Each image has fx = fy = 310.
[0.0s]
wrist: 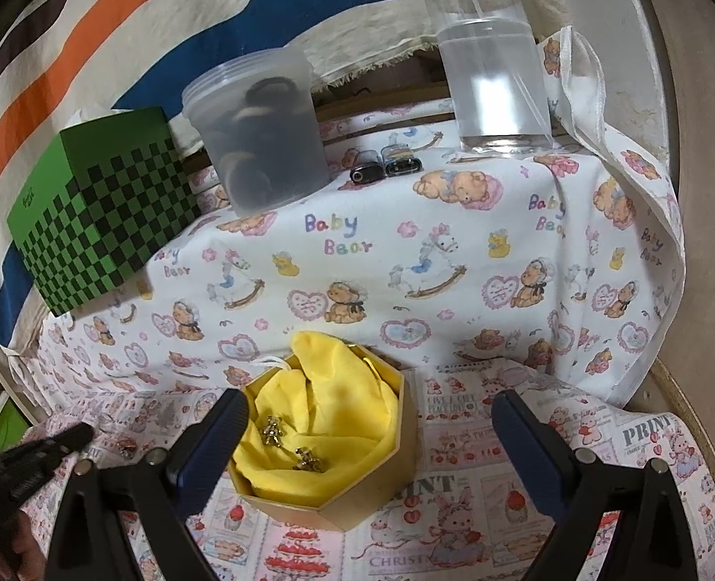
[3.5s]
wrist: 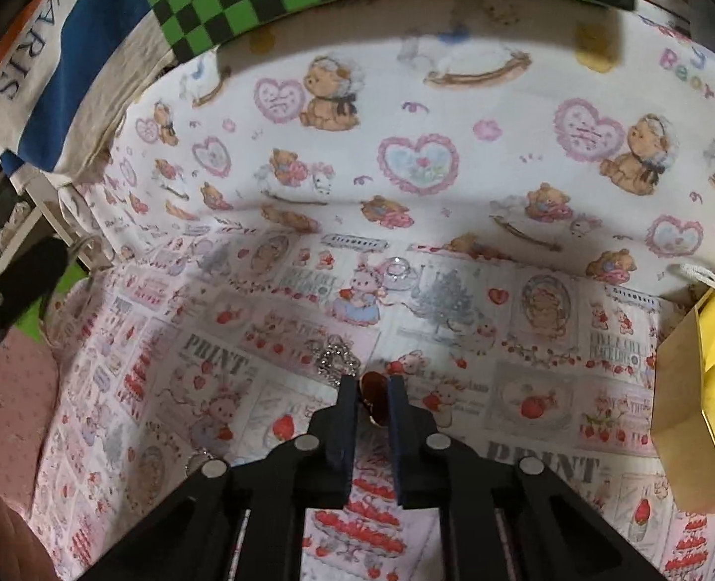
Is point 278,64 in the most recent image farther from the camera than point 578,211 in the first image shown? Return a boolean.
False
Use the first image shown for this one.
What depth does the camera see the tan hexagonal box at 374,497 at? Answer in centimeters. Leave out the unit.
13.1
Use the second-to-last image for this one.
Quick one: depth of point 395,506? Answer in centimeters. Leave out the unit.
13.6
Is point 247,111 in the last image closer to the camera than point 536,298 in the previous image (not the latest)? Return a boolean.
True
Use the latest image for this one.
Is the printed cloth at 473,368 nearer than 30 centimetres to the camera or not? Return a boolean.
True
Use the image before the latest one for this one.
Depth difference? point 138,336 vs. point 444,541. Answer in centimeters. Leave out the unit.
12.2
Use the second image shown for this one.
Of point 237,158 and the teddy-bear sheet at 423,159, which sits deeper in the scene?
point 237,158
